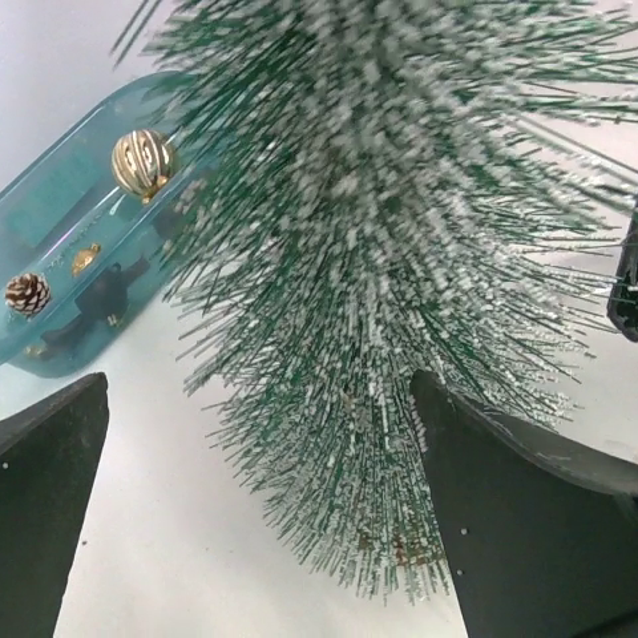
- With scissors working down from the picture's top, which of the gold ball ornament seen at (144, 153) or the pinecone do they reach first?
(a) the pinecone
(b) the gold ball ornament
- b
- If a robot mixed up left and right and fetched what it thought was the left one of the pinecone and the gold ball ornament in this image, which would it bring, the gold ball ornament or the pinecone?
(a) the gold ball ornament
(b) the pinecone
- a
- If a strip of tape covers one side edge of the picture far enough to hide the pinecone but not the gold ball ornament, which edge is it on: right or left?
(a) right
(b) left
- b
